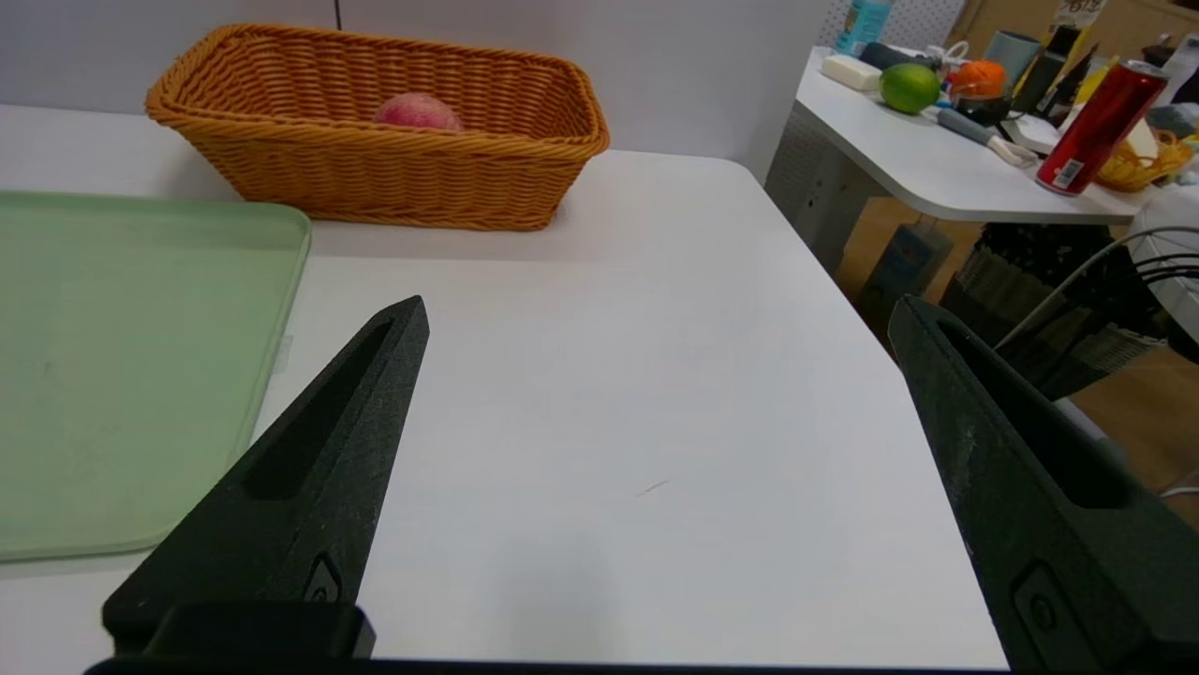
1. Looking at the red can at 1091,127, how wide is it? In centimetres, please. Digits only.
5.8
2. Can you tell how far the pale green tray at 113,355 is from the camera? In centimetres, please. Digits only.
32.1
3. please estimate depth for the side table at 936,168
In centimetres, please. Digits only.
73.7
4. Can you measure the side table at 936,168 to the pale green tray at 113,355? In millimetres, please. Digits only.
815
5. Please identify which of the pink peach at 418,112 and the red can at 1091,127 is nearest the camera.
pink peach
